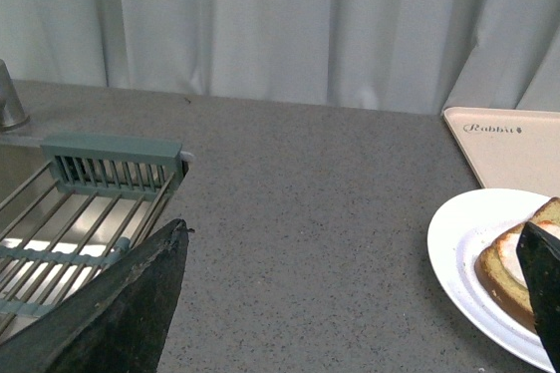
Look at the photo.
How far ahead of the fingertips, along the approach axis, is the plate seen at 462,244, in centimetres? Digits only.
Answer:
23.5
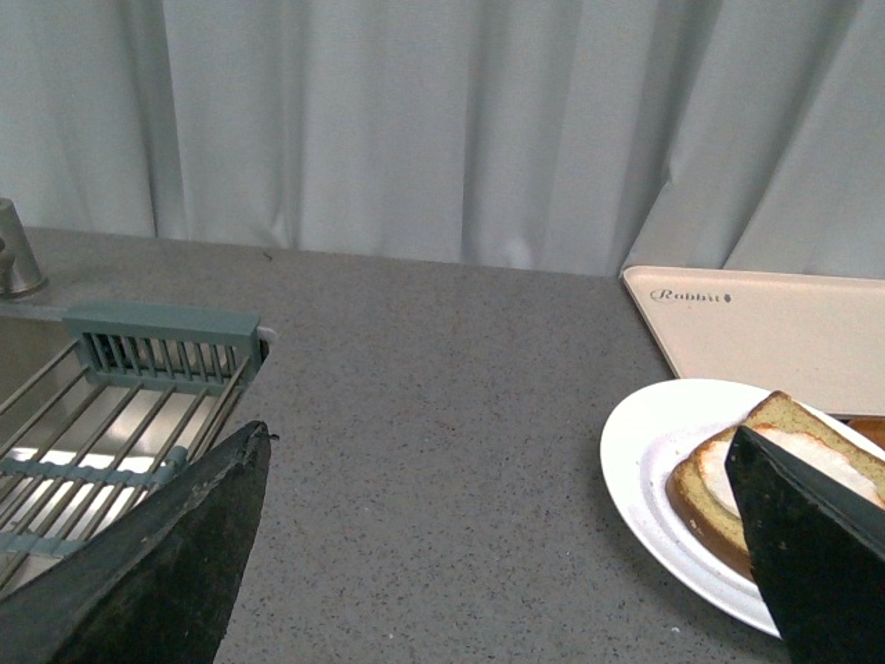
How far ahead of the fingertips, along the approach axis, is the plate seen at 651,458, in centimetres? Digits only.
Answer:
23.5
